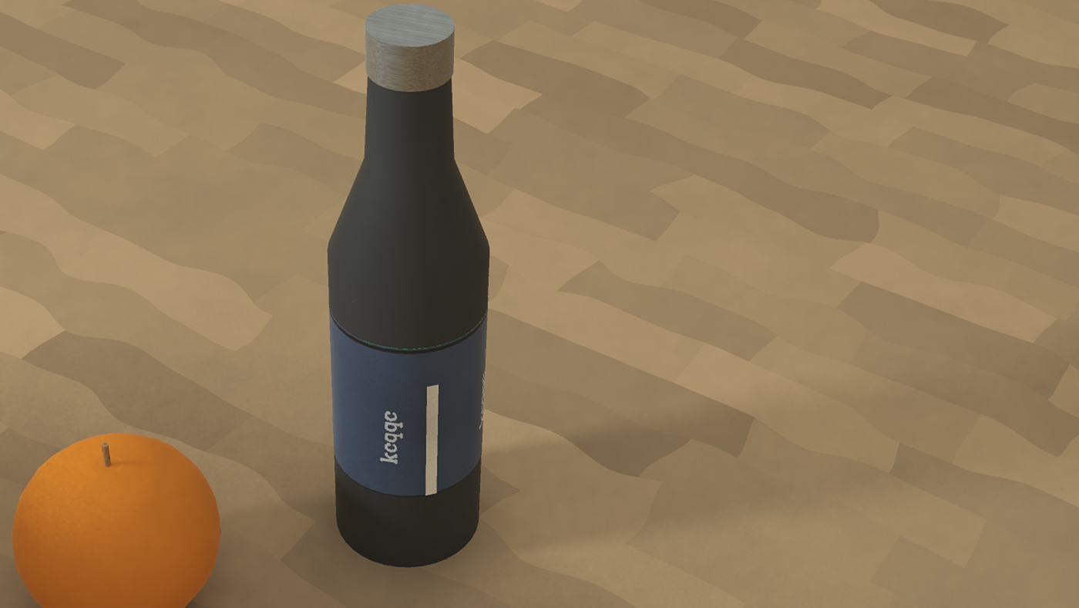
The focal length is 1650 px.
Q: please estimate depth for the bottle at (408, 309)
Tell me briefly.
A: Maybe 59.0 centimeters.
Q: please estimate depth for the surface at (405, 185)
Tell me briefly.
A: Maybe 57.4 centimeters.
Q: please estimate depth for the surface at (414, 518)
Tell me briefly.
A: Maybe 65.5 centimeters.
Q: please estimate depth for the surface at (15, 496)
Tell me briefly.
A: Maybe 69.2 centimeters.
